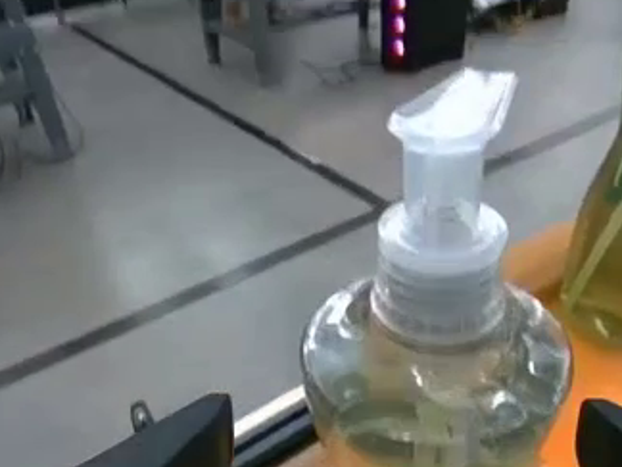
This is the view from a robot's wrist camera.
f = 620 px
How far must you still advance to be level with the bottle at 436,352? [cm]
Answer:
about 2 centimeters
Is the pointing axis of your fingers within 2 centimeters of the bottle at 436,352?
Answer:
yes
